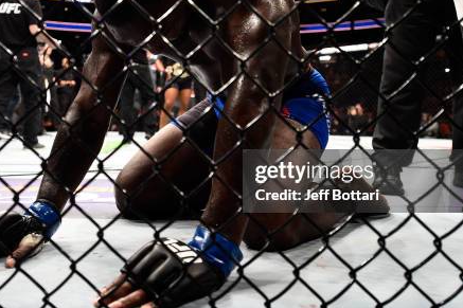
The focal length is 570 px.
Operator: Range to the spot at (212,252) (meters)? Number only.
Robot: 1.02
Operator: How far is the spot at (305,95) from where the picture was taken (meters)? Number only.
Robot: 1.51
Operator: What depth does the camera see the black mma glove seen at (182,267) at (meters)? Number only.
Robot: 1.00
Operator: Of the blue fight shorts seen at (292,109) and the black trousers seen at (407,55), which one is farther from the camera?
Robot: black trousers
